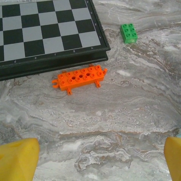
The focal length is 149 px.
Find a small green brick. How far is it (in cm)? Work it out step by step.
Location: (128, 32)
Edge pixels: (125, 23), (132, 43)
Size in pixels = sqrt((132 - 125)^2 + (43 - 23)^2) = 21 px
True size ≈ 5.3 cm
Depth = focal length * true size / size in pixels = 149 * 5.3 / 21 = 37.6 cm
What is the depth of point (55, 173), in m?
0.26
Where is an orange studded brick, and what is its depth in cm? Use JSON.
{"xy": [80, 77], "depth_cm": 32.2}
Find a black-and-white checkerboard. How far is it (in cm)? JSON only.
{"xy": [32, 34], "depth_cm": 32.4}
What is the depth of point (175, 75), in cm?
36.1
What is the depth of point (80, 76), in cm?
32.2
